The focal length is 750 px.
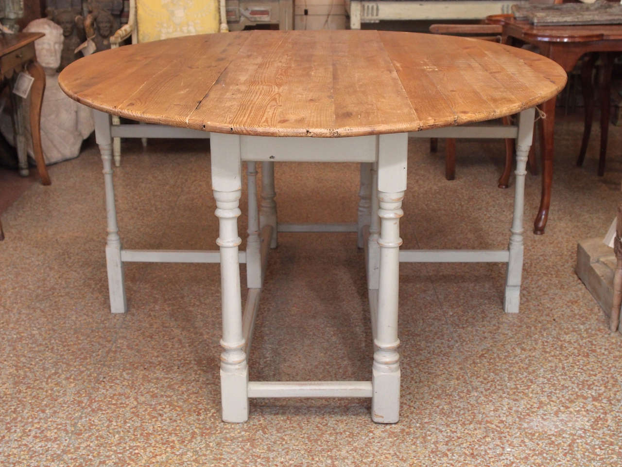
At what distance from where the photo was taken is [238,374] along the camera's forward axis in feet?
5.56

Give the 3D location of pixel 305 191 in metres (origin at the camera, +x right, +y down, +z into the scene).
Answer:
(-0.02, -0.19, 3.36)

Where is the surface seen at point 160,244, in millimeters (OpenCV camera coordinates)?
(-553, 40, 2754)

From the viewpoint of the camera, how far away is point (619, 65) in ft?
11.6

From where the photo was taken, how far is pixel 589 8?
2867 millimetres

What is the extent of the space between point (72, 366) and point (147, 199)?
1378 mm

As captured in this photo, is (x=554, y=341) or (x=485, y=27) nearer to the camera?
(x=554, y=341)

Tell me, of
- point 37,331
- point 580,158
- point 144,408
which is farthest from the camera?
point 580,158

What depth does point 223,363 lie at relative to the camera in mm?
1708

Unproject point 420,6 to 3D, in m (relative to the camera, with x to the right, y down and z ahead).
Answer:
(0.58, -1.20, 3.96)

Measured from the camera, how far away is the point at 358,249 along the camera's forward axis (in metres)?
2.73

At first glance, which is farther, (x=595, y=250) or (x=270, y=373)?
(x=595, y=250)

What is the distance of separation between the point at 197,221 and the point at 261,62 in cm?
119

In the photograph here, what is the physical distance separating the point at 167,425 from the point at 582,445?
924mm

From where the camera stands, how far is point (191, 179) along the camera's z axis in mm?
3527

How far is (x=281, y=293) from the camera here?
94.5 inches

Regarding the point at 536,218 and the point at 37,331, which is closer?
the point at 37,331

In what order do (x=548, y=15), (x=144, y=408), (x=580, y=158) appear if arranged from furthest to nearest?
(x=580, y=158) > (x=548, y=15) > (x=144, y=408)

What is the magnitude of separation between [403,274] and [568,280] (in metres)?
0.53

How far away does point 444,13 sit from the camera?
13.0 ft

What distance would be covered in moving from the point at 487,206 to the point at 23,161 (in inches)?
85.5

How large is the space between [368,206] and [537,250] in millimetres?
636

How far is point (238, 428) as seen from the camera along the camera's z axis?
171cm
